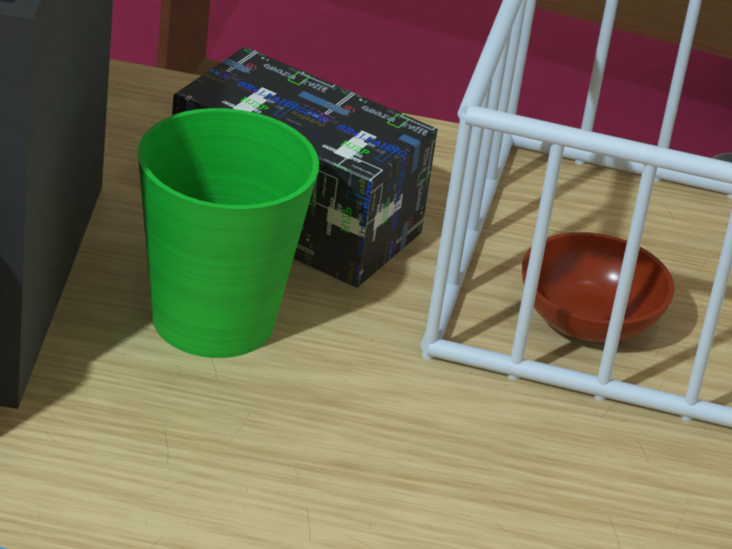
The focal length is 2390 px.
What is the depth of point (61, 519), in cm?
110.8
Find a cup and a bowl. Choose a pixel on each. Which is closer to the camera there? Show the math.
Cup: at (216, 245), depth: about 116.5 cm
Bowl: at (592, 286), depth: about 129.9 cm
Compare the depths: 116.5 < 129.9
Closer to the camera: cup
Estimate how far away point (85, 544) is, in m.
1.096
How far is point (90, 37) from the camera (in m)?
1.206
